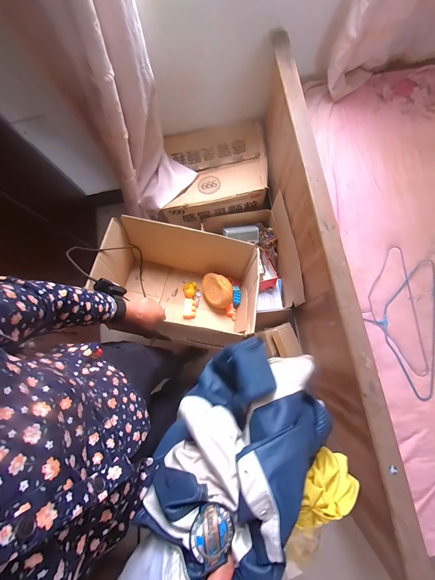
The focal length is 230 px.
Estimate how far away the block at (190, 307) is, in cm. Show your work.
Opposite edges: (190, 298), (188, 319)
True span ≈ 8.6 cm
Span in pixels = √((190 - 188)² + (319 - 298)²) = 21 px
Depth = focal length × true span / span in pixels = 230 × 8.6 / 21 = 94.2 cm
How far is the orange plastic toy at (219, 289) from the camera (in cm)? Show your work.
Opposite edges: (217, 274), (217, 309)
True span ≈ 13.8 cm
Span in pixels = 309 - 274 = 35 px
Depth = focal length × true span / span in pixels = 230 × 13.8 / 35 = 90.7 cm
